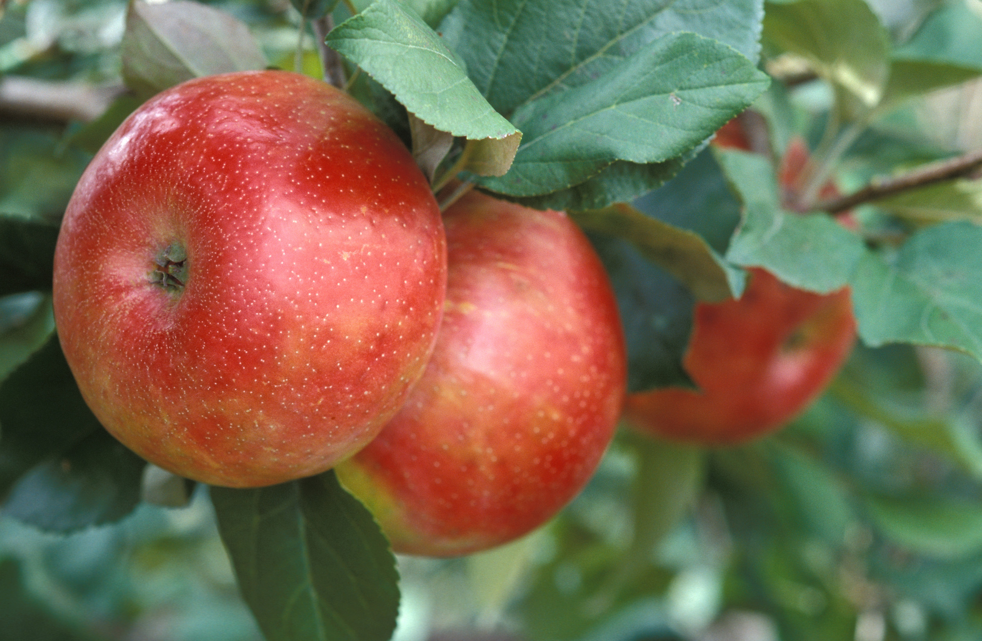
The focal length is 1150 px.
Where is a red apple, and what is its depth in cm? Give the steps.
Pixel: (249, 278)
Edges: (201, 479), (299, 75)
Size in pixels = √((299 - 201)² + (479 - 75)²) = 416 px
True size ≈ 7.8 cm
Distance from the camera = focal length × true size / size in pixels = 1150 × 7.8 / 416 = 21.6 cm
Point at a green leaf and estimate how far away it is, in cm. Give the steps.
Pixel: (630, 114)
Edges: (479, 181), (750, 63)
Size in pixels = √((750 - 479)² + (181 - 63)²) = 296 px
True size ≈ 5.8 cm
Distance from the camera = focal length × true size / size in pixels = 1150 × 5.8 / 296 = 22.5 cm
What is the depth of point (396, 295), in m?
0.22
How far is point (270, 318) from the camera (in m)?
0.20
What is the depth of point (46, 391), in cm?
26.1
